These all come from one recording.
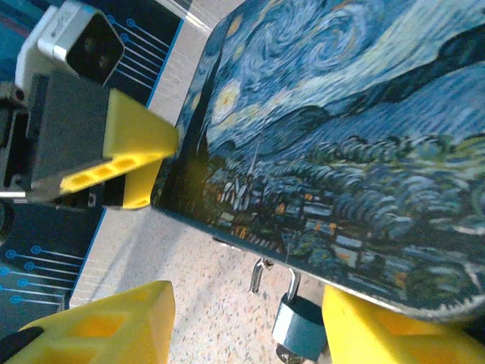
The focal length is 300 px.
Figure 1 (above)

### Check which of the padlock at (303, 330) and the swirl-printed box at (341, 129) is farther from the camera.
the padlock

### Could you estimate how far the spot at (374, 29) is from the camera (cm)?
~8.0 cm

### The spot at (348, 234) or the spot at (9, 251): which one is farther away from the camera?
the spot at (9, 251)

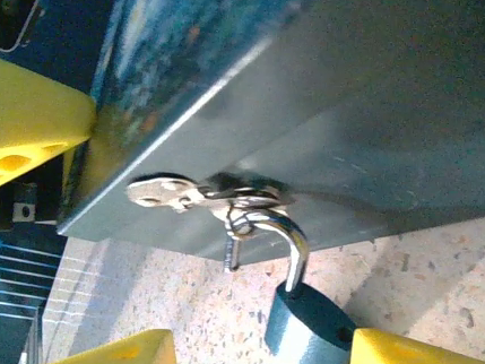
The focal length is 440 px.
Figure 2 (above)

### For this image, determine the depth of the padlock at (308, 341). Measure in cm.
~11.1 cm

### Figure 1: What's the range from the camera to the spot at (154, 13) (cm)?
~69.3 cm

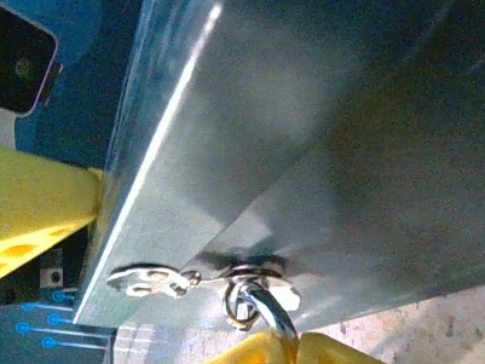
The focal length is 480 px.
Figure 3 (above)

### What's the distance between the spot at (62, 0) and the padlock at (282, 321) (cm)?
~69.3 cm

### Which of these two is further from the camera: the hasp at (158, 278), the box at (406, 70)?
the hasp

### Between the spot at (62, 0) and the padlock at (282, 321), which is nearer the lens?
the padlock at (282, 321)

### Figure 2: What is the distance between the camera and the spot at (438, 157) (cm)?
~7.2 cm

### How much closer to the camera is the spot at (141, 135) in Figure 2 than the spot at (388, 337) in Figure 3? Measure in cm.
3.5 cm

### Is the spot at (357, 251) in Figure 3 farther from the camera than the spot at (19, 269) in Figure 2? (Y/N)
N

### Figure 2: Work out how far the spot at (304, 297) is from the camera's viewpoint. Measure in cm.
~11.9 cm

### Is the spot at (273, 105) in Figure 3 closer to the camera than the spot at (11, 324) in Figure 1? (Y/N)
Y

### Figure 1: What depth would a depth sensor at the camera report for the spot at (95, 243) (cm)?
~59.2 cm

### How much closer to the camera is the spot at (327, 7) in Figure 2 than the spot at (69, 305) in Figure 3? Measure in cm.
69.1 cm

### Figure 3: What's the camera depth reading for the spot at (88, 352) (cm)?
~75.5 cm

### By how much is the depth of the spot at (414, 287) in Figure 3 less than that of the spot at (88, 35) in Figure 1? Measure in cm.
8.8 cm

